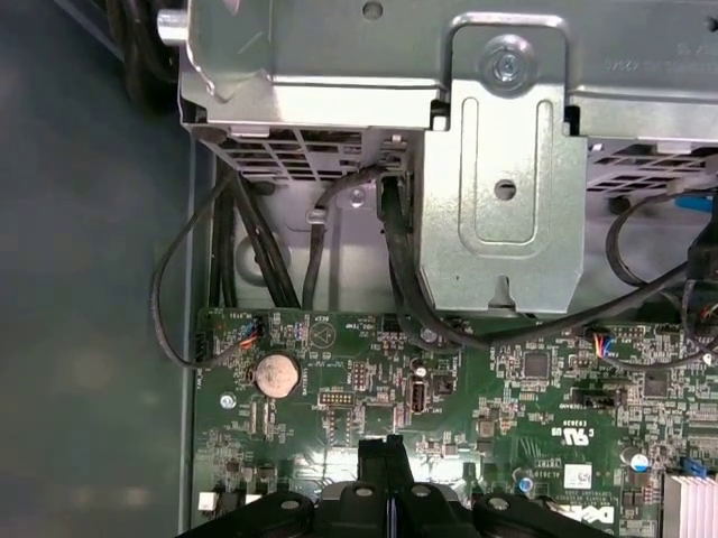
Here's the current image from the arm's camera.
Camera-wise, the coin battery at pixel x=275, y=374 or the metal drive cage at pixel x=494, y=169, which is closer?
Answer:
the metal drive cage
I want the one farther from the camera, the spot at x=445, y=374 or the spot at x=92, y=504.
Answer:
the spot at x=445, y=374
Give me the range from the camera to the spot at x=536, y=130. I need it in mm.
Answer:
approx. 129 mm
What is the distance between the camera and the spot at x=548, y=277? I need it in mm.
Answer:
approx. 129 mm
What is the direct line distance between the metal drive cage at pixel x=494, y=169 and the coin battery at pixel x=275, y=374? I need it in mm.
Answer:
approx. 133 mm
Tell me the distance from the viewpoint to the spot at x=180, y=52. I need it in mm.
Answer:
approx. 132 mm
